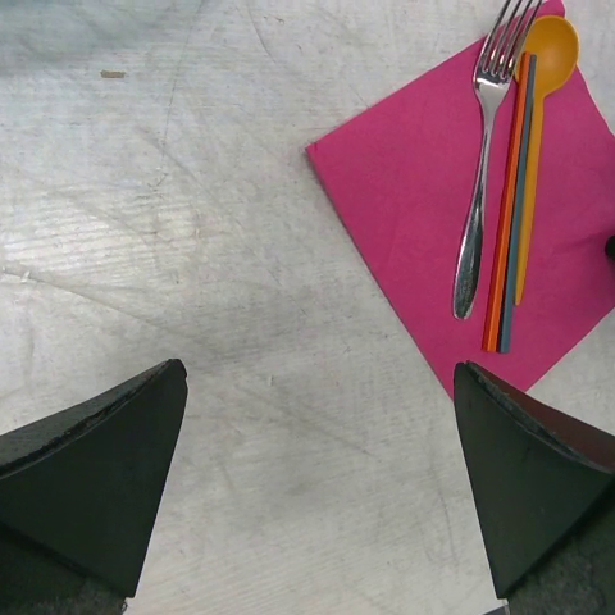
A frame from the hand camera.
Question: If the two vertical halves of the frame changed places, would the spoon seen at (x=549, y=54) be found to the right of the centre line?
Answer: no

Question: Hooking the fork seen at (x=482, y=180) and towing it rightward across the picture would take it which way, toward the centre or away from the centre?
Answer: away from the centre

